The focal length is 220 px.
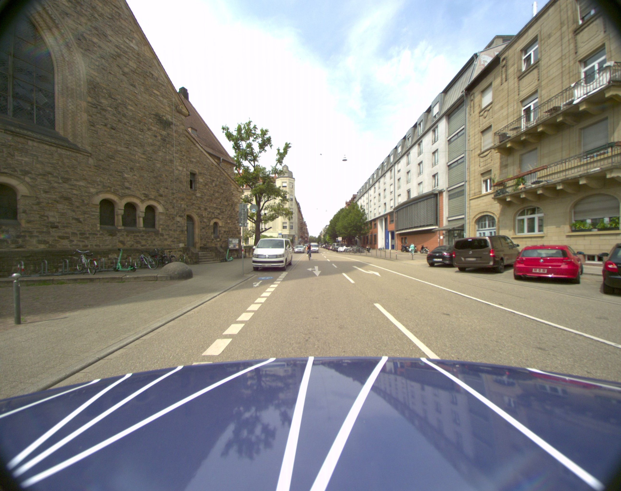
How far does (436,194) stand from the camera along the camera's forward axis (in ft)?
82.8

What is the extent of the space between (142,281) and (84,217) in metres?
5.67

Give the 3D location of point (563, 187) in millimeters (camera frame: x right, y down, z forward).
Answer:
(13408, -3204, 11611)

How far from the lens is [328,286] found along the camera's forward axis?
8547mm

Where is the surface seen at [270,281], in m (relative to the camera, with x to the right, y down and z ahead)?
(-1.89, 1.51, 9.96)

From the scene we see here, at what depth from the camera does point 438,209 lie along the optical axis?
25352 mm

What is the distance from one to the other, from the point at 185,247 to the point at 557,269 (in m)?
19.2

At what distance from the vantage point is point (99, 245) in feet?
36.4

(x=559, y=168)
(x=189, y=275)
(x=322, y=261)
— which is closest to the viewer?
(x=189, y=275)

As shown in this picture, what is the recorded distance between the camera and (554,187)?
478 inches

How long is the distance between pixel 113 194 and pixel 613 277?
2002 cm

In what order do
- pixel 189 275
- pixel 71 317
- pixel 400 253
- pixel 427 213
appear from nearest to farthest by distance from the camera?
pixel 71 317 → pixel 189 275 → pixel 427 213 → pixel 400 253

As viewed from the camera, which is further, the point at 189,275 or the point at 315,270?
the point at 315,270

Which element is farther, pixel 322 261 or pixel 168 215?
pixel 322 261

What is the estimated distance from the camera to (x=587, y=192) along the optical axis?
11.3 meters

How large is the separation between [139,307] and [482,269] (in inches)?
545

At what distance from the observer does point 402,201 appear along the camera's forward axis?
3583 centimetres

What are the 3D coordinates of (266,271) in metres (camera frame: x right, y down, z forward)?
(-2.80, 1.44, 13.42)

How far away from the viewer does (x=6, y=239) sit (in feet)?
28.1

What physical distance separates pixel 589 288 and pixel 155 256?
18858 mm

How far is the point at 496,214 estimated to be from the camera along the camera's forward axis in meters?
17.3

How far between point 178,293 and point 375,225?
49.6 meters

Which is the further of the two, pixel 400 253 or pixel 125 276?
pixel 400 253
